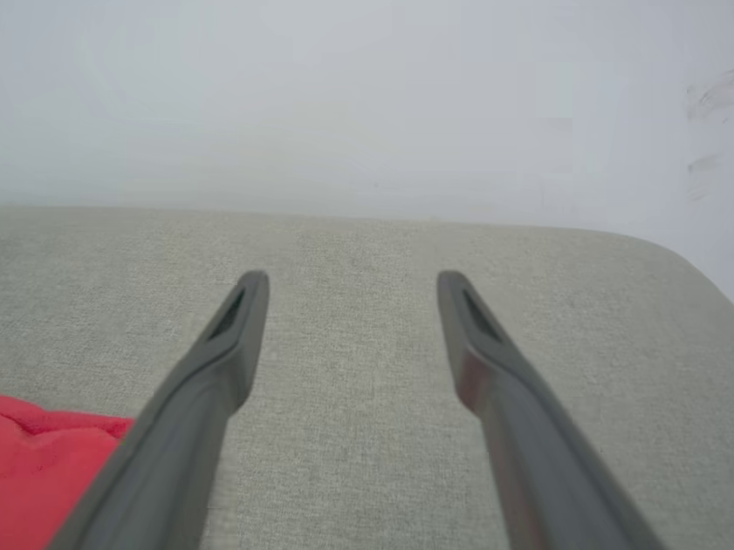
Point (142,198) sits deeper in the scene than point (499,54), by 14.3 centimetres.
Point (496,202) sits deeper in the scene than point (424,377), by 32.7 centimetres.
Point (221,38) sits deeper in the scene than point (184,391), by 43.9 centimetres.
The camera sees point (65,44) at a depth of 52.4 centimetres.
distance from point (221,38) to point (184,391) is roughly 56.1 centimetres
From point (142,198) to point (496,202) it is 53.7 centimetres.
